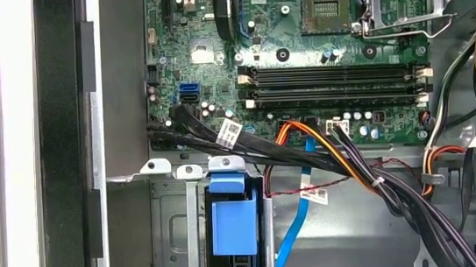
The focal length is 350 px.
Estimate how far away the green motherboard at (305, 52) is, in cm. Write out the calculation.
Physical span ≈ 24.3 cm
Opposite edges: (146, 52), (428, 52)
Span in the image = 428 − 146 = 282 px
Depth = focal length × physical span ÷ span in the image = 350 × 24.3 ÷ 282 = 30.2 cm
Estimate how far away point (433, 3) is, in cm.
27.6
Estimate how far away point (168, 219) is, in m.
0.323
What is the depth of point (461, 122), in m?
0.304
